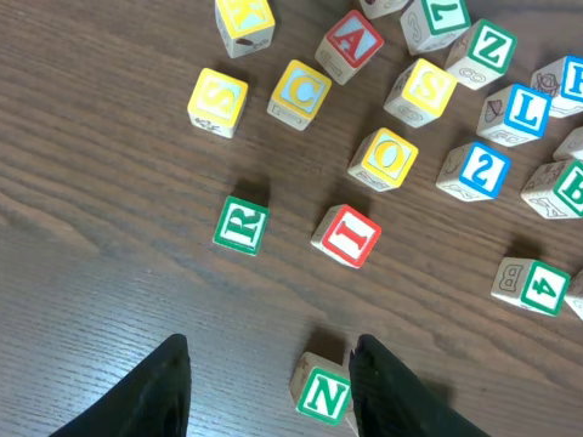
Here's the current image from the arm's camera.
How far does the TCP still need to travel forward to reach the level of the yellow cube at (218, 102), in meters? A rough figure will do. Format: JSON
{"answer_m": 0.18}

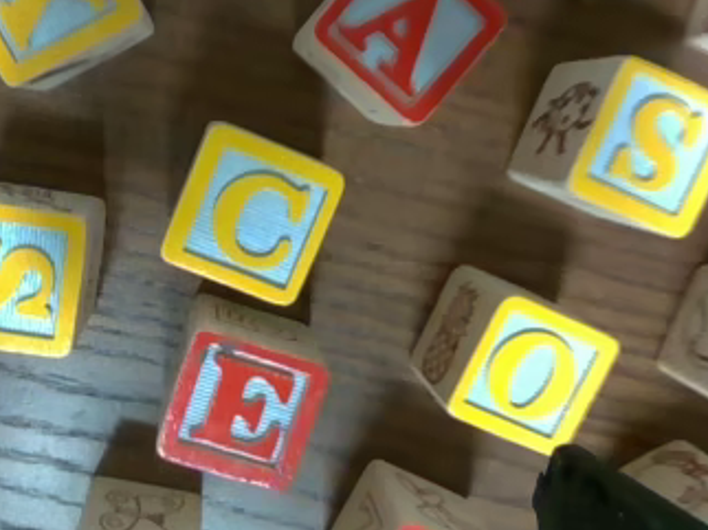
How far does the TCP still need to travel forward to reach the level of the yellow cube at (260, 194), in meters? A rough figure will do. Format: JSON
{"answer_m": 0.06}

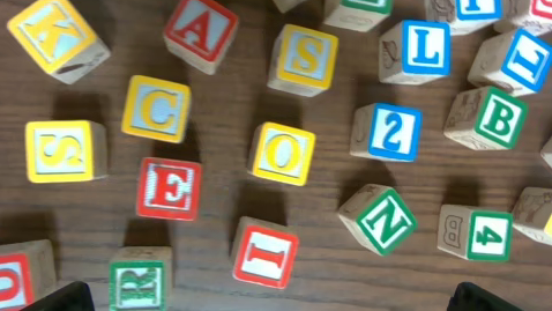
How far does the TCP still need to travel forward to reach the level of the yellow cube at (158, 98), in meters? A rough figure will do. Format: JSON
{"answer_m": 0.12}

